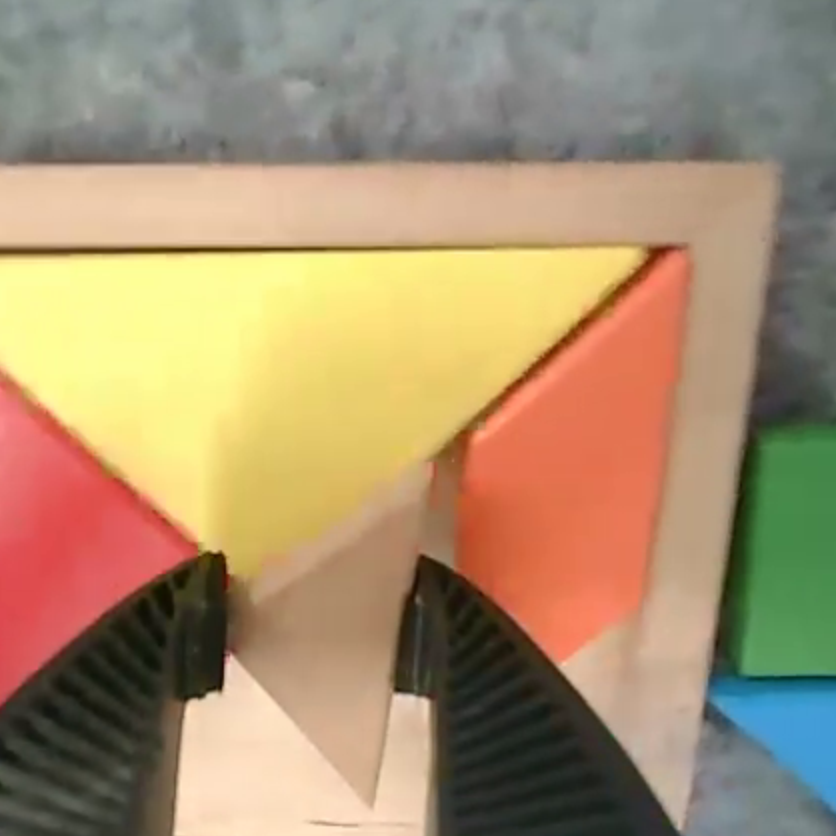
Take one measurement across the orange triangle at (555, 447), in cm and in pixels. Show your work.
Physical span ~ 2.7 cm
Edges: (468, 434), (665, 464)
Apparent span = sqrt((665 - 468)**2 + (464 - 434)**2) = 199 px
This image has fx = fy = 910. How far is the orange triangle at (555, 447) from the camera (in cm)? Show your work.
Depth = focal length * physical span / apparent span = 910 * 2.7 / 199 = 12.3 cm
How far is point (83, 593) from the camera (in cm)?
13.4
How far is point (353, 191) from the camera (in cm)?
11.3
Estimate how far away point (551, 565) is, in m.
0.126
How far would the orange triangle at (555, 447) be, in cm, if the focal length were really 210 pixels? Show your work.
Depth = focal length * physical span / apparent span = 210 * 2.7 / 199 = 2.8 cm
